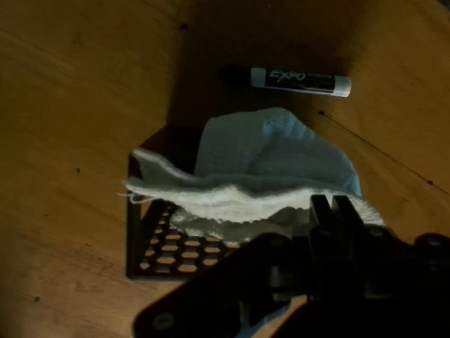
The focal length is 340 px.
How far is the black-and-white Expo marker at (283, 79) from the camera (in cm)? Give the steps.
Physical size ≈ 12.1 cm
Edge pixels: (218, 73), (351, 87)
Size in pixels = √((351 - 218)² + (87 - 73)²) = 134 px
Depth = focal length × physical size / size in pixels = 340 × 12.1 / 134 = 30.7 cm
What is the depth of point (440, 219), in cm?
38.5
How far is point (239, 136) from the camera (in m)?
0.20
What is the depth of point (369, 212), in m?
0.19
